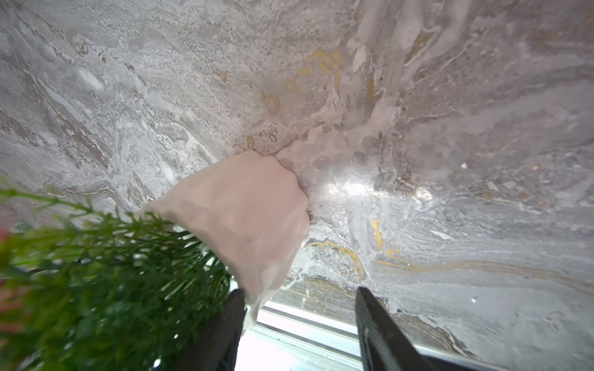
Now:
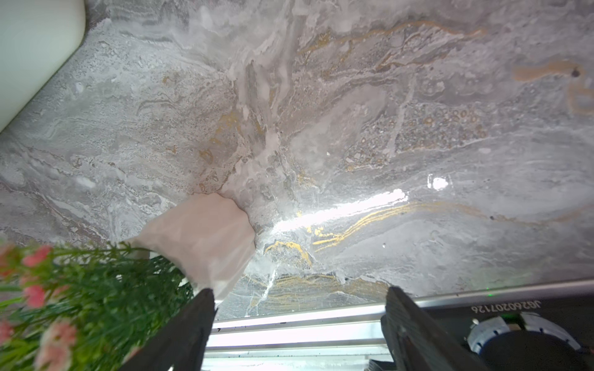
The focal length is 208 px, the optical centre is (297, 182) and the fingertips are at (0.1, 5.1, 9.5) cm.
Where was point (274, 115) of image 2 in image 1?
[407, 78]
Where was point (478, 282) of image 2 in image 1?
out of view
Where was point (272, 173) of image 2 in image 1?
[360, 161]
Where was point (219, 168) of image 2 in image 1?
[284, 127]
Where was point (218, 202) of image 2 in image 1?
[280, 174]
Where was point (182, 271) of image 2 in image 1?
[234, 276]
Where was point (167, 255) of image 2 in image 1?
[218, 250]
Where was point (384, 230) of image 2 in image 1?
[485, 285]
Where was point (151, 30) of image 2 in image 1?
out of view
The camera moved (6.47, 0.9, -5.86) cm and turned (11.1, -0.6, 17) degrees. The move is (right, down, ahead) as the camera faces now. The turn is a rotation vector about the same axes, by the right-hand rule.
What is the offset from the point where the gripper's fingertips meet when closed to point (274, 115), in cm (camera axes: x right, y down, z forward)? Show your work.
Match in image 1: (407, 78)
Lens distortion: small
Corrected for the turn = (407, 78) rotated by (-11.1, 0.6, -17) degrees = (374, 99)
Parallax in x = 374 - 274 = 100 px
Pixels from centre = 374 - 297 = 77 px
Depth = (focal length * move right - pixels from centre * move ahead) / parallax = (208 * 6.47 - 77 * (-5.86)) / 100 = (1345.76 - (-451.22)) / 100 = 1796.98 / 100 = 18.0 cm
Right of the camera: about -1.9 cm
Down from the camera: about -5.4 cm
From the fingertips = (right, down, depth) - fingertips = (-1.9, -5.4, 18.0) - (0.1, 5.1, 9.5) = (-2.0, -10.5, 8.5) cm
Between the fingers? no
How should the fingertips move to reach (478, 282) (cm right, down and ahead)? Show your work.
Match in image 1: out of view, so can't triangulate
Estimated depth: about 17.3 cm
Right of the camera: about 15.0 cm
Down from the camera: about 7.8 cm
From the fingertips = (right, down, depth) - fingertips = (15.0, 7.8, 17.3) - (0.1, 5.1, 9.5) = (14.9, 2.7, 7.8) cm
Between the fingers? no
